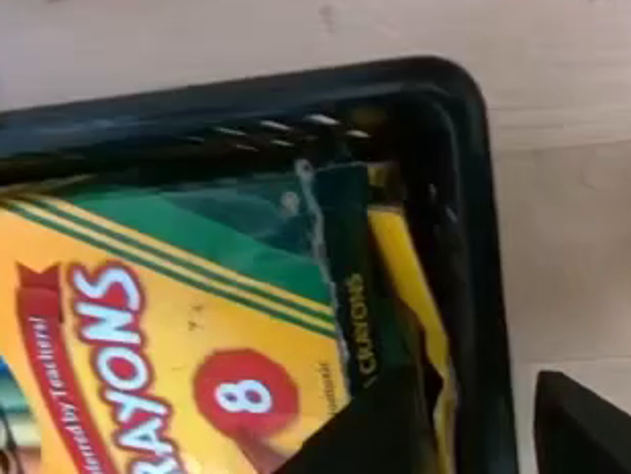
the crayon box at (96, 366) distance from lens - 11.5 cm
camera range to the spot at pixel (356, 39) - 13.8 cm
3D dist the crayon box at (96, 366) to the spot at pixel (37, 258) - 2.0 cm
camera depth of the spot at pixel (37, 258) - 10.9 cm
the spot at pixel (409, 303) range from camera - 10.0 cm
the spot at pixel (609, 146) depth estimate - 13.5 cm
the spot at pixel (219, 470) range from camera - 11.9 cm
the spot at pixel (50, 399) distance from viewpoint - 12.0 cm
